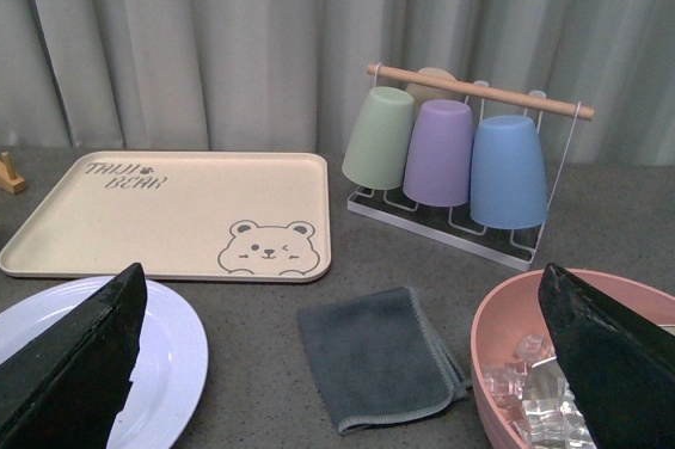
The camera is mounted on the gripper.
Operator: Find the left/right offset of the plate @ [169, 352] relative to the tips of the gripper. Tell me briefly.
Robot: Close to 11.7 centimeters left.
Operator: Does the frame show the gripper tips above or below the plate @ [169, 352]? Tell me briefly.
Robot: In the frame, the gripper tips are above the plate @ [169, 352].
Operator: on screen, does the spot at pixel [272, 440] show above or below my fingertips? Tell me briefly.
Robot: In the photo, the spot at pixel [272, 440] is below the fingertips.
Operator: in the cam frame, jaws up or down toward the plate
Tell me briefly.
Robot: Down, in its own frame.
